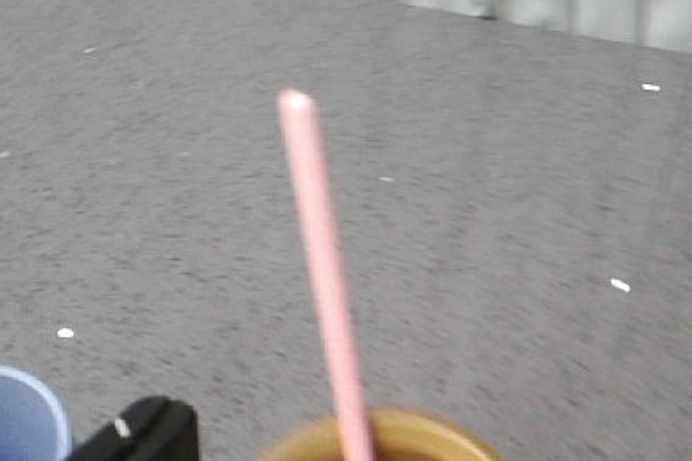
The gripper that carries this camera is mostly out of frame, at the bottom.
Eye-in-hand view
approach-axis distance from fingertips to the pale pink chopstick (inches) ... 4.5
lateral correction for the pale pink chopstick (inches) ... 1.5 to the left
